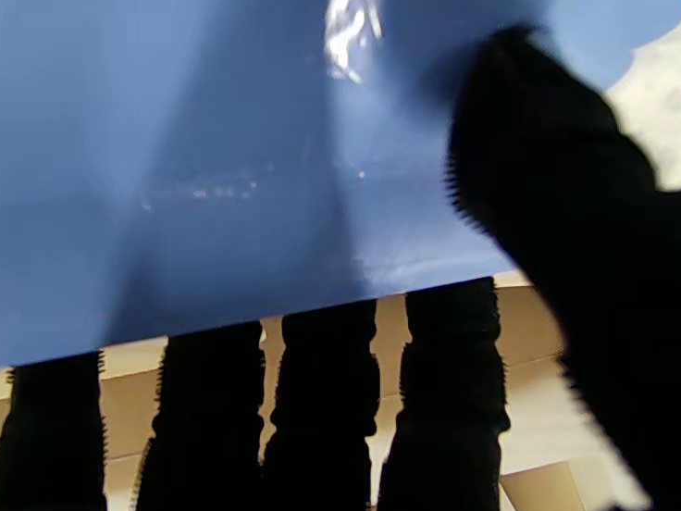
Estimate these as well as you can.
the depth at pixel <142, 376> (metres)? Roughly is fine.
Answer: about 0.42 metres
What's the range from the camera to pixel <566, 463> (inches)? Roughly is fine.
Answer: about 20 inches
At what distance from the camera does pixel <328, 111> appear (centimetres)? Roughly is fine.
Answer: about 9 centimetres
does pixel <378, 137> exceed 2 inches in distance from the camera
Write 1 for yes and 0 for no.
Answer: 1
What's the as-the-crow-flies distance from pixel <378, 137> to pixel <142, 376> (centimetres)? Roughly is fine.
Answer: about 38 centimetres
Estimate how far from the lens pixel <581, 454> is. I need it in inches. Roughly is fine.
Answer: about 21 inches
